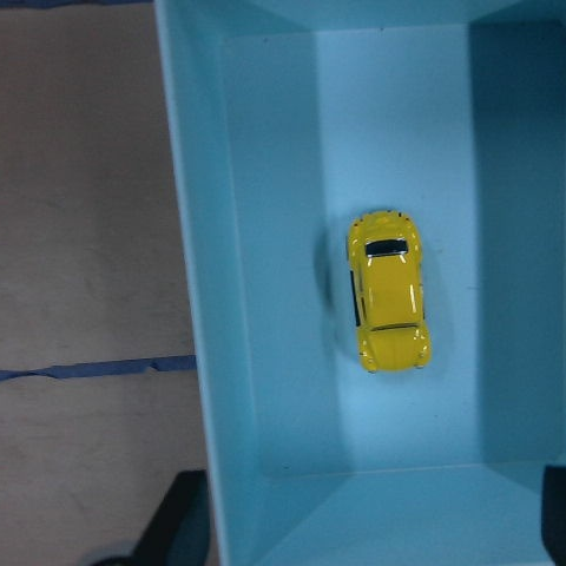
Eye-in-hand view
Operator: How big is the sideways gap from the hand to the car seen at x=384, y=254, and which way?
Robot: 2.0 cm right
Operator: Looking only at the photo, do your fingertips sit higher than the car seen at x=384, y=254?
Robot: no
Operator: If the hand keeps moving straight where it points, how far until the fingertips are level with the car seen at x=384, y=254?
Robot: 17.6 cm
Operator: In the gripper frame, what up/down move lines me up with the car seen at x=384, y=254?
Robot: 6.0 cm up
